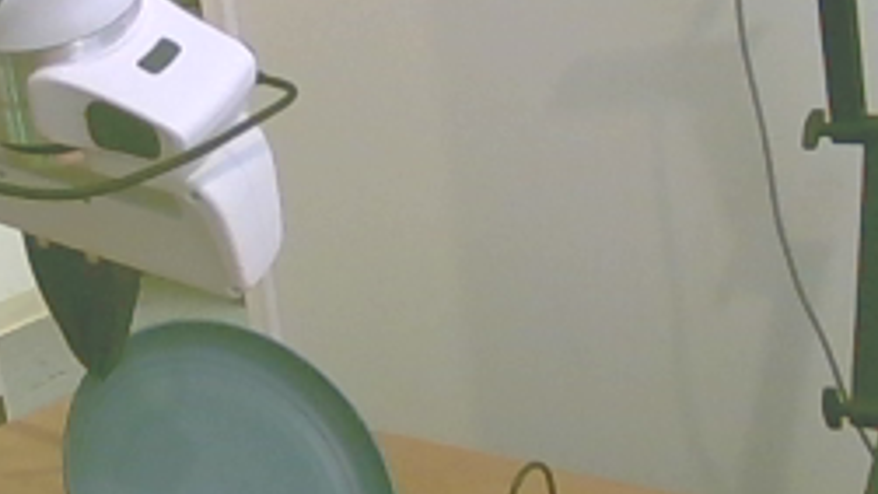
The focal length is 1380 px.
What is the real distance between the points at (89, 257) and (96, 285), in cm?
1.7
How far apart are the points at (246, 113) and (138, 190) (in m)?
0.057
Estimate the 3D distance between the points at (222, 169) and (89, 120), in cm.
5.6
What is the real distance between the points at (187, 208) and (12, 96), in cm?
8.5
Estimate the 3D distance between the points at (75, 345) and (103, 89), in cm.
18.9
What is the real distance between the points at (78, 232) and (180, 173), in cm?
8.6
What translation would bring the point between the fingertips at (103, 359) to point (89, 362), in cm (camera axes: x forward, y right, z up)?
-0.9, -0.6, -0.1
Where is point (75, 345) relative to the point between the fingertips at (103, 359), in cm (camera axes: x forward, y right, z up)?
-1.7, -1.1, 0.9
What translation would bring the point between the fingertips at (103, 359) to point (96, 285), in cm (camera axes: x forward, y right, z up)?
-5.5, 0.5, 4.0
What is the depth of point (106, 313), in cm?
65.5
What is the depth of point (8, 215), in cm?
62.9
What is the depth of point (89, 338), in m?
0.674
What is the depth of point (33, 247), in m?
0.648
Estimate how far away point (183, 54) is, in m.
0.556
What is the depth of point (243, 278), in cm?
58.3
